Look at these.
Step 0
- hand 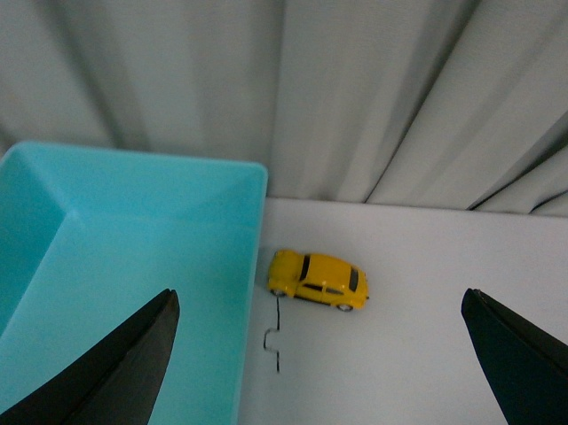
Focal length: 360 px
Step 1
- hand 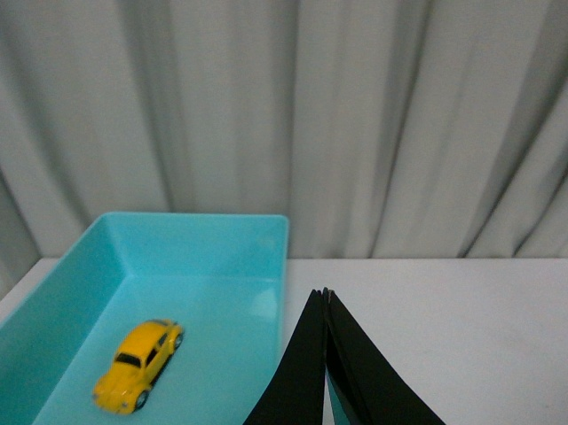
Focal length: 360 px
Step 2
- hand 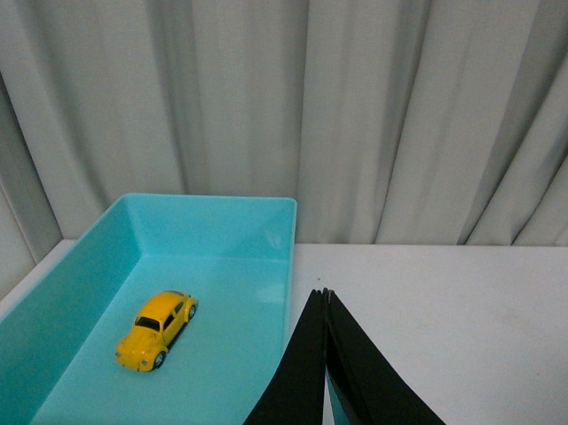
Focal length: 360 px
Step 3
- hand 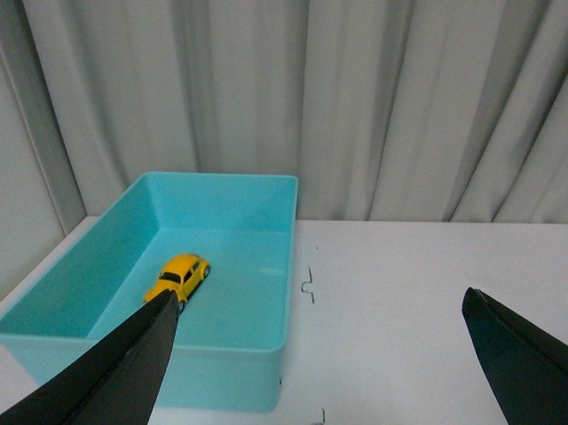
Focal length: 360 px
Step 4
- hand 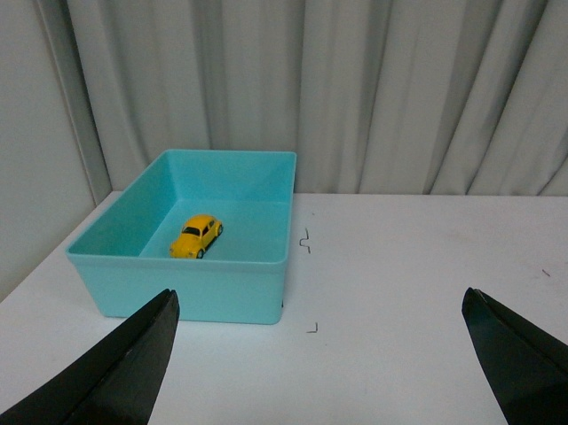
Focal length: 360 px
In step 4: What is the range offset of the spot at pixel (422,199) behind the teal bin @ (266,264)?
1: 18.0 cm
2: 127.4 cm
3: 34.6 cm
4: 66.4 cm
3: 34.6 cm
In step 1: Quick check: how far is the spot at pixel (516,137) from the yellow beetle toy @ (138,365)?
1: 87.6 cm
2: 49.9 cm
2: 49.9 cm
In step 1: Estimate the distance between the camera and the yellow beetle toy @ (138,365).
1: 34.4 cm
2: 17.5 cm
1: 34.4 cm
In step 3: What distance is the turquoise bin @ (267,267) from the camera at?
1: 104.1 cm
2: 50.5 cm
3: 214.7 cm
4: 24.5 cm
2: 50.5 cm
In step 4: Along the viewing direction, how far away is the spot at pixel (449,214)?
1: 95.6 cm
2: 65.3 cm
2: 65.3 cm
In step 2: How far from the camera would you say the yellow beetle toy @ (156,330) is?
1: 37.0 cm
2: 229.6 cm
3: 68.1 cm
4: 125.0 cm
1: 37.0 cm
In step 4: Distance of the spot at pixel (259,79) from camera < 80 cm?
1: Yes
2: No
1: Yes
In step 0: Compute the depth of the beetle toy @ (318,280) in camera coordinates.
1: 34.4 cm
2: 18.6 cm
1: 34.4 cm
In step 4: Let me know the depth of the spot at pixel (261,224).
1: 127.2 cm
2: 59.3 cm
2: 59.3 cm
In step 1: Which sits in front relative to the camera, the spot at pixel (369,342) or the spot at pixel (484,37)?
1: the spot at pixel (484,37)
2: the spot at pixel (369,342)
2: the spot at pixel (369,342)
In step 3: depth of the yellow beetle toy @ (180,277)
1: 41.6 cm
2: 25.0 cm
1: 41.6 cm
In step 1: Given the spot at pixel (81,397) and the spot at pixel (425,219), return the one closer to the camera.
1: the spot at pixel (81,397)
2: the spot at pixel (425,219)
1: the spot at pixel (81,397)
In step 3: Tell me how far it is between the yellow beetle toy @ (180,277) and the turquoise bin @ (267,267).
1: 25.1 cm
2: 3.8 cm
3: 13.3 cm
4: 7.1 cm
3: 13.3 cm
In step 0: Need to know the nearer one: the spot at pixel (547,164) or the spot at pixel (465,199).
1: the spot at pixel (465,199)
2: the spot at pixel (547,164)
2: the spot at pixel (547,164)
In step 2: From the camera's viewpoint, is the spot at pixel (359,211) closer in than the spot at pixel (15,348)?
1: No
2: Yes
1: No
